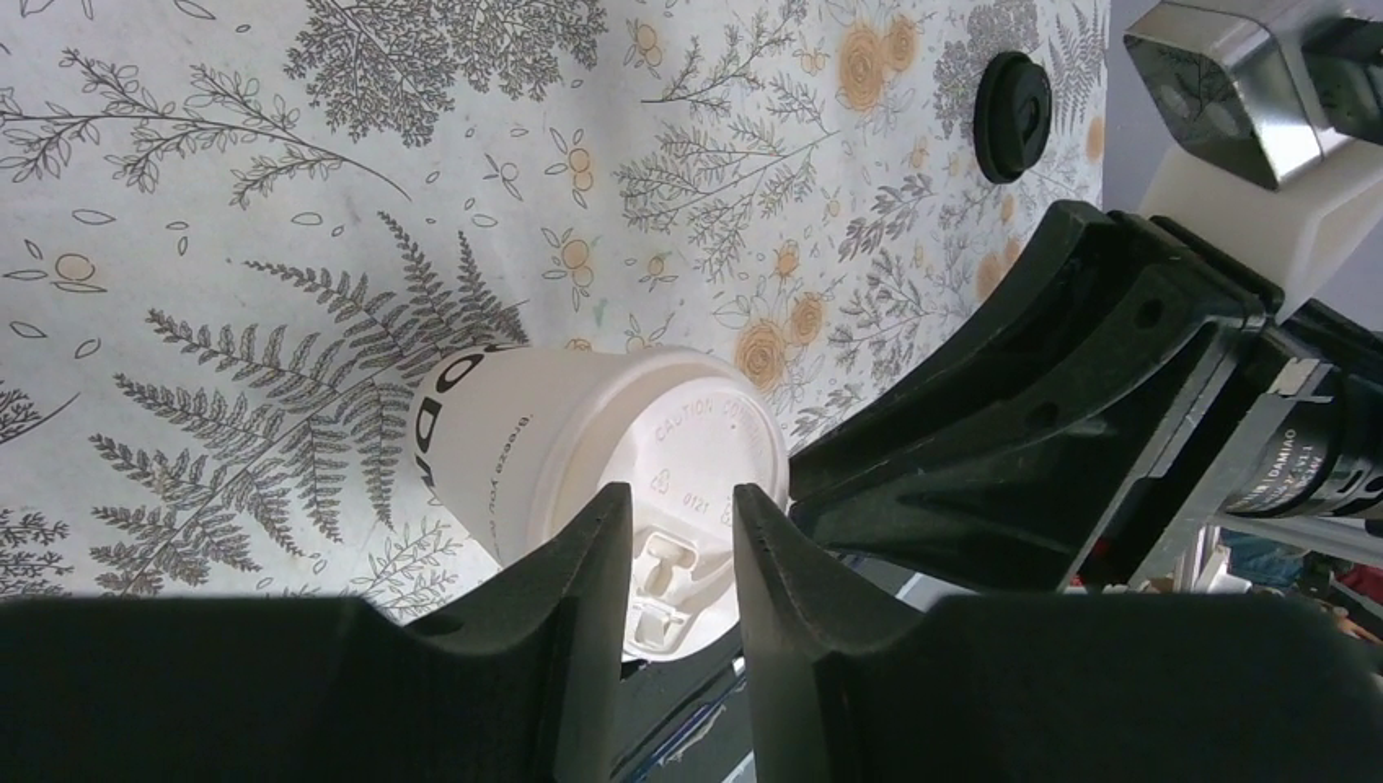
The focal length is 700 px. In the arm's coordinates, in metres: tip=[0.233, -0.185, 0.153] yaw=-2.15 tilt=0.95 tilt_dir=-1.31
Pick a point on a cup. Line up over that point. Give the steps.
Cup: at (545, 423)
Where the gripper would land: (489, 412)
Gap right in the picture ≈ -0.008 m, ignoring height (the point only appears right of the landing spot because of the viewpoint)
Gap up in the picture ≈ 0.007 m
Picture right, in the arm's axes = (cos(yaw), sin(yaw)) = (cos(-2.15), sin(-2.15)) = (-0.547, -0.837)
Picture up, in the arm's axes = (-sin(yaw), cos(yaw)) = (0.837, -0.547)
Move = gap right * picture right + gap up * picture up = -0.008 * (-0.547, -0.837) + 0.007 * (0.837, -0.547) = (0.010, 0.003) m
New position = tip + move = (0.233, -0.185) + (0.010, 0.003) = (0.243, -0.182) m
Distance to move = sqrt(0.010^2 + 0.003^2) = 0.010 m
Lined up already (within 0.02 m)? 0.010 < 0.02, so yes
